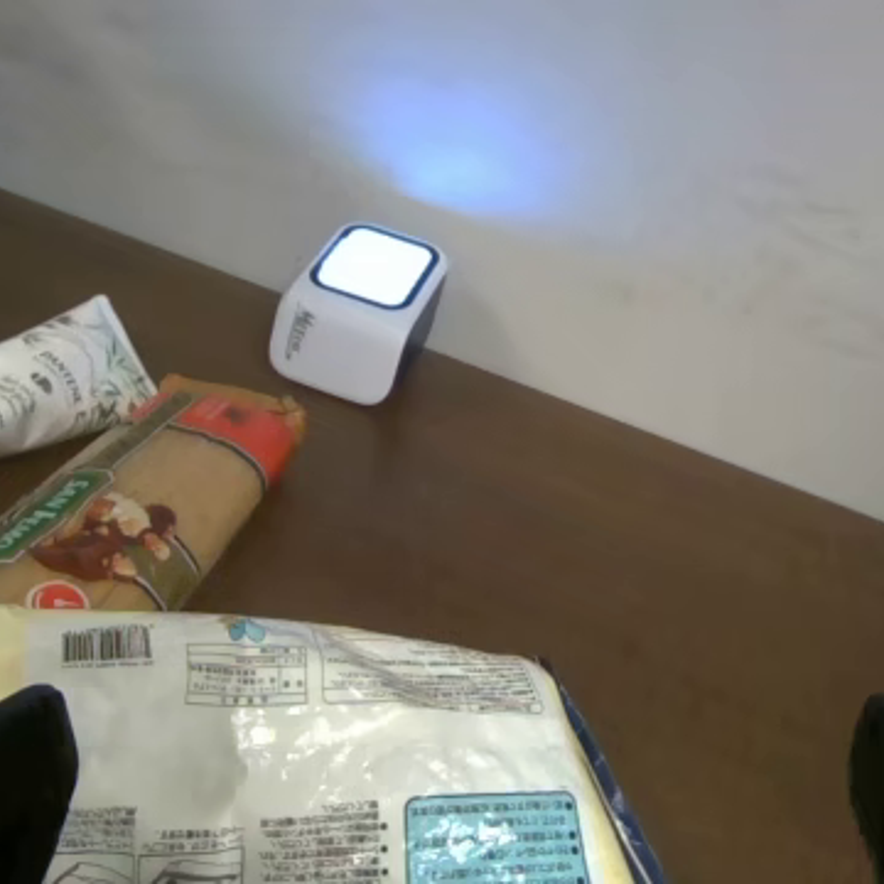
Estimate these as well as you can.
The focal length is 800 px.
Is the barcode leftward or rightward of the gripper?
left
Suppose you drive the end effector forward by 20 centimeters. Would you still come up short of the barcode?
no
